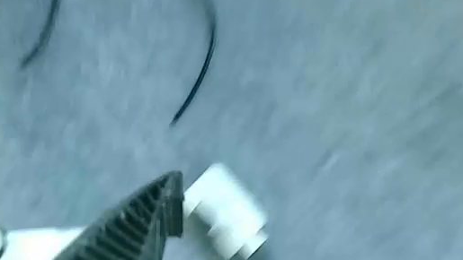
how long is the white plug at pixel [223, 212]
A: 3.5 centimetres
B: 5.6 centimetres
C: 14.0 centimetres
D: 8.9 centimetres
B

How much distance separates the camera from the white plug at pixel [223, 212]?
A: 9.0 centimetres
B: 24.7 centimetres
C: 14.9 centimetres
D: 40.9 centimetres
B

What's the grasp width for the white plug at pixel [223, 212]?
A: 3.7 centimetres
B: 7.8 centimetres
A

